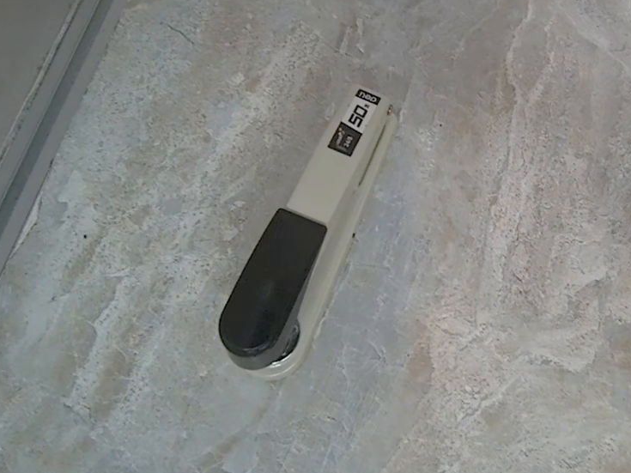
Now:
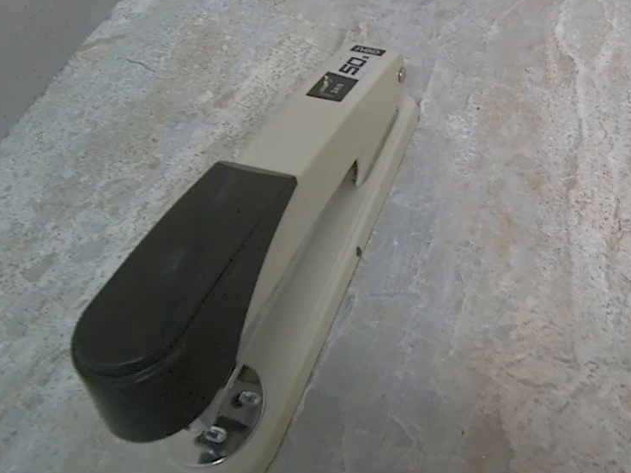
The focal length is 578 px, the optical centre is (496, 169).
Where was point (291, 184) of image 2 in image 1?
[323, 230]
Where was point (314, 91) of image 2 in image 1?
[333, 143]
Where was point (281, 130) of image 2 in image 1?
[314, 179]
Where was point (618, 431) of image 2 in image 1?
[490, 364]
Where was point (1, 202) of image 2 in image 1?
[96, 153]
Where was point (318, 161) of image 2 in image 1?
[338, 210]
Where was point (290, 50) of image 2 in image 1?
[302, 39]
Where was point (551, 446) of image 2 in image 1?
[454, 368]
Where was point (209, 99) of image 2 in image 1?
[241, 81]
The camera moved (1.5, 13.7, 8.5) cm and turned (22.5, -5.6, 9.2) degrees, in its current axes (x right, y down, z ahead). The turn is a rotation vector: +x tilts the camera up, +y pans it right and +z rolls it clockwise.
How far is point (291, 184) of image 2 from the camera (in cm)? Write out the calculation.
In image 1: (323, 230)
Lens distortion: small
Corrected for the turn = (323, 230) rotated by (-22.5, 5.6, -9.2) degrees = (397, 505)
Disparity in y = 505 - 184 = 321 px
Pixels from centre = 505 - 169 = 336 px
Depth = (focal length * move down - pixels from centre * move ahead) / disparity = (578 * 13.7 - 336 * 8.5) / 321 = (7918.6 - 2856) / 321 = 5062.6 / 321 = 15.8 cm
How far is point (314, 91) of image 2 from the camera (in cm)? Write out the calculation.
In image 1: (333, 143)
Lens distortion: small
Corrected for the turn = (333, 143) rotated by (-22.5, 5.6, -9.2) degrees = (401, 400)
Disparity in y = 400 - 91 = 309 px
Pixels from centre = 400 - 169 = 231 px
Depth = (focal length * move down - pixels from centre * move ahead) / disparity = (578 * 13.7 - 231 * 8.5) / 309 = (7918.6 - 1963.5) / 309 = 5955.1 / 309 = 19.3 cm
